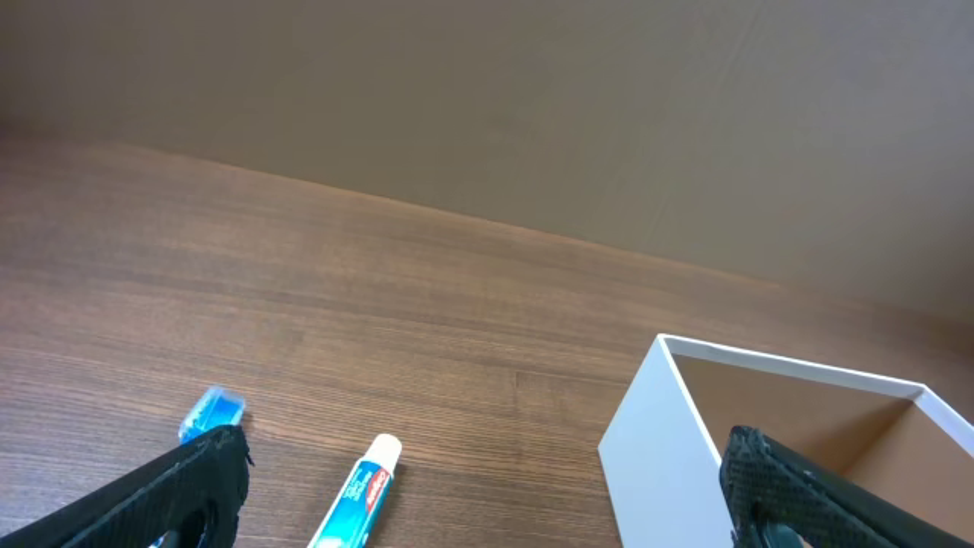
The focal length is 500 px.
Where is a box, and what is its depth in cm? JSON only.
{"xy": [863, 420], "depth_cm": 31.8}
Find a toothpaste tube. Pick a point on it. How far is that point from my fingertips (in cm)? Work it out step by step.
Where the fingertips would meet: at (482, 450), depth ≈ 9.5 cm
Toothpaste tube: at (346, 524), depth ≈ 23.2 cm
Ahead = object depth − fingertip depth = 23.2 − 9.5 = 13.7 cm
Right of the fingertips ≈ -6.6 cm
Down from the fingertips ≈ 8.4 cm
Straight-line distance = √(ahead² + right² + down²) = √(13.7² + (-6.6)² + 8.4²) = 17.4 cm
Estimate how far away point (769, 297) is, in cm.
62.7
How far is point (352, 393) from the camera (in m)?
0.326
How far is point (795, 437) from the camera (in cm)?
32.7
